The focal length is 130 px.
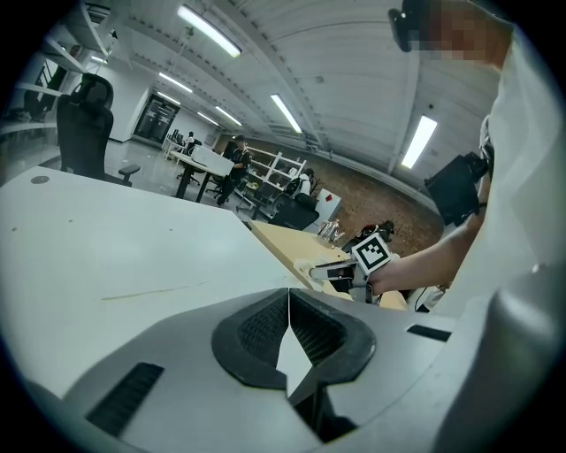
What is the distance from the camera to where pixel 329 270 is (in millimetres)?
296

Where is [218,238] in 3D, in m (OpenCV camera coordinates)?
(-0.192, 0.039, 0.357)

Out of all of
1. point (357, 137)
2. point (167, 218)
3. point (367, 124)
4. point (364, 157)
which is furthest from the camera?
point (364, 157)

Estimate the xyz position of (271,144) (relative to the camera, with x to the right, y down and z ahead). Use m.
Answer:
(-0.595, -3.171, 4.797)

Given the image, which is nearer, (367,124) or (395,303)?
(395,303)

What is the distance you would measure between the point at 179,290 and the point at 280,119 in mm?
4671

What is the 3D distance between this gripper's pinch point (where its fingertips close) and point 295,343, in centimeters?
17.1

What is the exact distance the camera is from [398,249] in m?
2.71

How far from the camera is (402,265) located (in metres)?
0.23

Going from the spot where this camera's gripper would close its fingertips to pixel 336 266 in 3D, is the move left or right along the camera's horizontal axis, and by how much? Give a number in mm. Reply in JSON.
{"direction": "right", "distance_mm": 108}

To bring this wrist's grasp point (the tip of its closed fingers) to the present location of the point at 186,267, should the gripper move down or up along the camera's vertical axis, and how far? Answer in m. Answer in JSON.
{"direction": "down", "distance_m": 0.026}

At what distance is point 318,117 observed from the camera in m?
2.53

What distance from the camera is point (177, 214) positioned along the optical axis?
33.1 cm

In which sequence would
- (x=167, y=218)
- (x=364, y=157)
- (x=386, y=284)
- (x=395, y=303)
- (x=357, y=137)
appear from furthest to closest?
(x=364, y=157) > (x=357, y=137) > (x=395, y=303) > (x=167, y=218) > (x=386, y=284)

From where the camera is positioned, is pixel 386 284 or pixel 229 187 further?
pixel 229 187

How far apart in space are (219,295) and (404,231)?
392.3 centimetres

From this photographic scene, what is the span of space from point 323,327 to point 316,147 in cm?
432.6

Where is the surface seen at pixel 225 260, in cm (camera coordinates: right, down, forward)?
(-14.3, 8.3, 29.2)

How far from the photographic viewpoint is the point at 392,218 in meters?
2.85

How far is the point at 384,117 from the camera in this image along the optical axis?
1.54m

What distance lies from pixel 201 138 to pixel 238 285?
6828 mm

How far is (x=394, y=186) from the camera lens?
269.7 cm

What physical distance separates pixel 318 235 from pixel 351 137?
2.92 meters

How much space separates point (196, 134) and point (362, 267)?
6991 millimetres

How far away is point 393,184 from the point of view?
2.69 meters

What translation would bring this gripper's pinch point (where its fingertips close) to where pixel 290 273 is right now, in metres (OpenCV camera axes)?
(0.005, 0.094, 0.279)

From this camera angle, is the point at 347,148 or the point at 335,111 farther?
the point at 347,148
